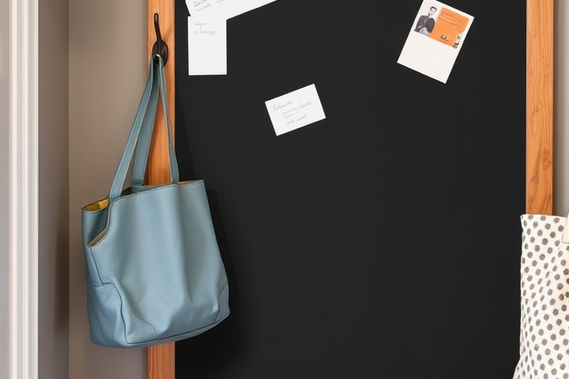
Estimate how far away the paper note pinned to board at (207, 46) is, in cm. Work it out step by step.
Endpoints: (207, 18), (207, 74)
Physical span ≈ 13.6 cm
Span in the image = 74 − 18 = 56 px
Focal length ≈ 830 px
Distance from the camera = focal length × physical span ÷ span in the image = 830 × 13.6 ÷ 56 = 201.6 cm
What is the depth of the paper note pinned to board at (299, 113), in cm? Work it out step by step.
Endpoints: (270, 119), (320, 100)
Physical span ≈ 13.0 cm
Span in the image = √((320 − 270)² + (119 − 100)²) = 53 px
Distance from the camera = focal length × physical span ÷ span in the image = 830 × 13.0 ÷ 53 = 203.6 cm
